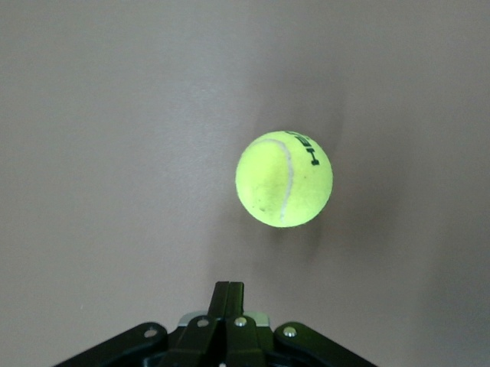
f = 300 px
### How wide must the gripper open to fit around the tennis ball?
2.5in

